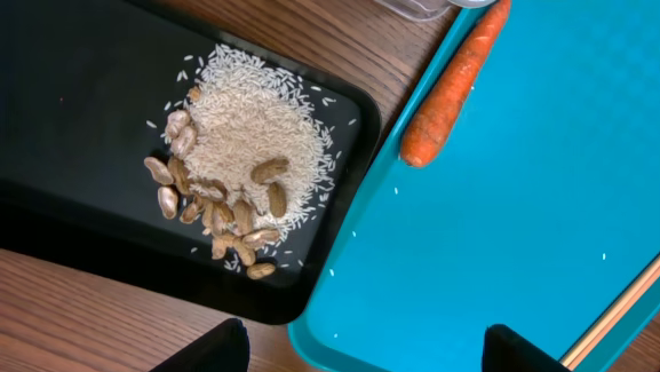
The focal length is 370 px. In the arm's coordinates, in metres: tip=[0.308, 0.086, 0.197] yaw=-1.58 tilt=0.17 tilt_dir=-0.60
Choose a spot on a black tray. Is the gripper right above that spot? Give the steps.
Black tray: at (93, 55)
Going straight down, the gripper lands at: (341, 170)
Gap right in the picture: about -0.165 m
Gap up in the picture: about 0.079 m
Picture right, in the arm's axes = (cos(yaw), sin(yaw)) = (cos(-1.58), sin(-1.58)) = (-0.009, -1.000)
Picture up, in the arm's axes = (-sin(yaw), cos(yaw)) = (1.000, -0.009)
Move = gap right * picture right + gap up * picture up = -0.165 * (-0.009, -1.000) + 0.079 * (1.000, -0.009) = (0.080, 0.164) m
Target = tip + move = (0.308, 0.086) + (0.080, 0.164) = (0.388, 0.250) m
Distance to move = sqrt(0.080^2 + 0.164^2) = 0.182 m
Lined up (within 0.02 m)? 0.182 >= 0.02, so no
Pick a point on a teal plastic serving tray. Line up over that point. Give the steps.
Teal plastic serving tray: at (507, 236)
Going straight down, the gripper lands at: (341, 170)
Gap right in the picture: about 0.140 m
Gap up in the picture: about -0.059 m
Picture right, in the arm's axes = (cos(yaw), sin(yaw)) = (cos(-1.58), sin(-1.58)) = (-0.009, -1.000)
Picture up, in the arm's axes = (-sin(yaw), cos(yaw)) = (1.000, -0.009)
Move = gap right * picture right + gap up * picture up = 0.140 * (-0.009, -1.000) + (-0.059) * (1.000, -0.009) = (-0.060, -0.139) m
Target = tip + move = (0.308, 0.086) + (-0.060, -0.139) = (0.248, -0.053) m
Distance to move = sqrt((-0.060)^2 + (-0.139)^2) = 0.151 m
Already lined up (within 0.02 m)? 0.151 >= 0.02, so no
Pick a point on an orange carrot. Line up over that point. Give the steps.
Orange carrot: at (432, 120)
Going straight down, the gripper lands at: (341, 170)
Gap right in the picture: about 0.062 m
Gap up in the picture: about 0.040 m
Picture right, in the arm's axes = (cos(yaw), sin(yaw)) = (cos(-1.58), sin(-1.58)) = (-0.009, -1.000)
Picture up, in the arm's axes = (-sin(yaw), cos(yaw)) = (1.000, -0.009)
Move = gap right * picture right + gap up * picture up = 0.062 * (-0.009, -1.000) + 0.040 * (1.000, -0.009) = (0.039, -0.062) m
Target = tip + move = (0.308, 0.086) + (0.039, -0.062) = (0.347, 0.024) m
Distance to move = sqrt(0.039^2 + (-0.062)^2) = 0.073 m
Already lined up (within 0.02 m)? 0.073 >= 0.02, so no
